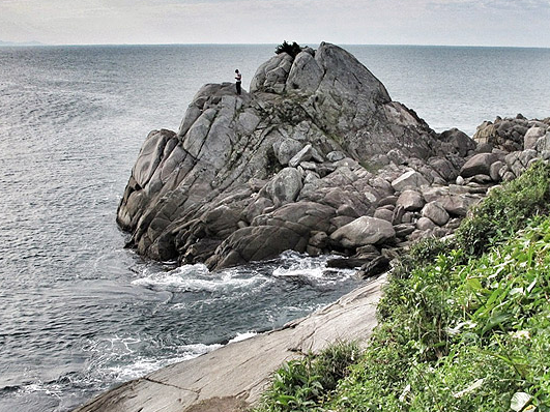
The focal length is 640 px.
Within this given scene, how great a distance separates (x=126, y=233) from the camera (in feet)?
115

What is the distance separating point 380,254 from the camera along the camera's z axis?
90.4 ft

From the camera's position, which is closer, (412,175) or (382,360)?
(382,360)

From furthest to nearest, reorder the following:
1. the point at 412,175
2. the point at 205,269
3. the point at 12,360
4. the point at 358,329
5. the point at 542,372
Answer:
the point at 412,175
the point at 205,269
the point at 12,360
the point at 358,329
the point at 542,372

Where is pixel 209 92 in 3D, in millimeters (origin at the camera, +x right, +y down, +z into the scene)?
(-3845, -6725, 38642)

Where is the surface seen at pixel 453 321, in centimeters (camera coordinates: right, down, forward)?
(218, 141, 767)

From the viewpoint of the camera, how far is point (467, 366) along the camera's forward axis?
6.13m

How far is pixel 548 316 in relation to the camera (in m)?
6.11

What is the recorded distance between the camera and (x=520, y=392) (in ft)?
17.6

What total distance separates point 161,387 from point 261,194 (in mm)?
18565

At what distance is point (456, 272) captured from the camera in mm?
9091

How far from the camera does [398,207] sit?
1205 inches

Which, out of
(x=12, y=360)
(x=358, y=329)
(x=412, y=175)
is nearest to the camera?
(x=358, y=329)

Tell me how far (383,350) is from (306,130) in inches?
1159

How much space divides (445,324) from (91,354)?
16.4 metres

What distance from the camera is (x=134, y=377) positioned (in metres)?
19.4

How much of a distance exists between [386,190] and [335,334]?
2107cm

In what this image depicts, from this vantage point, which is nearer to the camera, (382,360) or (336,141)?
(382,360)

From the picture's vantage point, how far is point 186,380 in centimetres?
1368

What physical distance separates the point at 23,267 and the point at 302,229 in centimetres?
1314

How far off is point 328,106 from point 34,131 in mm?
42499

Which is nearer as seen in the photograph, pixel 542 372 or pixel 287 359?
pixel 542 372

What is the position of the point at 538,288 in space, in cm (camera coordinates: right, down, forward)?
(299, 93, 708)
